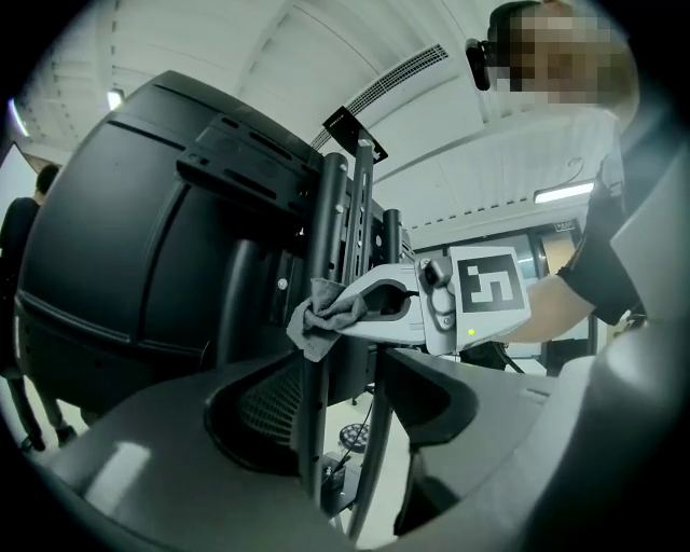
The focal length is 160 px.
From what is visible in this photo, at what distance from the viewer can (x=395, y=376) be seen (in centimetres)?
7.9

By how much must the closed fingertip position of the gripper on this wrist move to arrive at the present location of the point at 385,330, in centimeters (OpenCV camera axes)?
(3.4, 0.5, 4.9)

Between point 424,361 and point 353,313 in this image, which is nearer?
point 424,361

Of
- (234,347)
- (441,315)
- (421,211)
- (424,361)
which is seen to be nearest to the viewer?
(424,361)

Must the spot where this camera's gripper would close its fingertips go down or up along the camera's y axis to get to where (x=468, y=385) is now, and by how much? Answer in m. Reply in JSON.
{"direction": "up", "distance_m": 0.017}

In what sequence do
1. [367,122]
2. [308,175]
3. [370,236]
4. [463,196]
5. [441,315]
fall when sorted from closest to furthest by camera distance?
[441,315] < [308,175] < [370,236] < [367,122] < [463,196]

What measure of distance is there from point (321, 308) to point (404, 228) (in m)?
3.396

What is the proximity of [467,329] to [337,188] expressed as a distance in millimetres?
255

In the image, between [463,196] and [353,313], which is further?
[463,196]

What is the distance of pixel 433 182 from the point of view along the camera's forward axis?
188.1cm

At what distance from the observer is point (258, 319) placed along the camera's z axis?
23.8 cm

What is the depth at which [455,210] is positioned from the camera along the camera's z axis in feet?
7.747

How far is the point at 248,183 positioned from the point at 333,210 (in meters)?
0.129

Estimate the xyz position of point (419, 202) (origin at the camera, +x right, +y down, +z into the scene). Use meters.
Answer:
(1.198, -1.136, 2.320)

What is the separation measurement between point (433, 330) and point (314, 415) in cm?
16.4

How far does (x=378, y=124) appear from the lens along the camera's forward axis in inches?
39.82

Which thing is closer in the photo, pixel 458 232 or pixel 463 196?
pixel 463 196

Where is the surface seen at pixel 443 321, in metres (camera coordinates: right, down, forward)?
(0.094, 0.046, 0.137)

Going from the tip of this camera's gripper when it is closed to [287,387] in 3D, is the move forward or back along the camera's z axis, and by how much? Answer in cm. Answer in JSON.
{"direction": "back", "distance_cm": 3.2}

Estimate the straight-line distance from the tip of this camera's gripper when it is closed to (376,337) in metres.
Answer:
0.056

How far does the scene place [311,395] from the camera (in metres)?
0.175

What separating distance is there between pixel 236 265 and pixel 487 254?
1.069 feet

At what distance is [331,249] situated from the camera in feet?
0.729

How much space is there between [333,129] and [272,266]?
1.819 feet

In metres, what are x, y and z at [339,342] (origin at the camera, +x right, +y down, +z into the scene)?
(-0.011, 0.152, 0.346)

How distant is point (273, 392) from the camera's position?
0.215ft

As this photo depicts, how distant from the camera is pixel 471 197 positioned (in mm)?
1984
